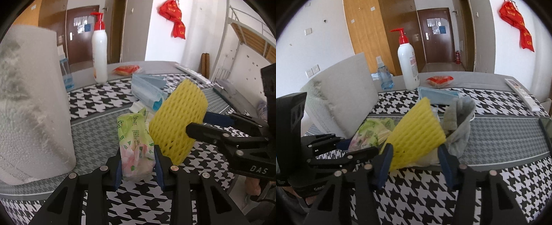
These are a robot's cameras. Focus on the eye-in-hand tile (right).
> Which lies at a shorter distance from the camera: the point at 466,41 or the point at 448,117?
the point at 448,117
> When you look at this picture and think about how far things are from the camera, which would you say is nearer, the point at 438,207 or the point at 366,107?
the point at 438,207
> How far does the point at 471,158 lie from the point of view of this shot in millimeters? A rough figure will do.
134 millimetres
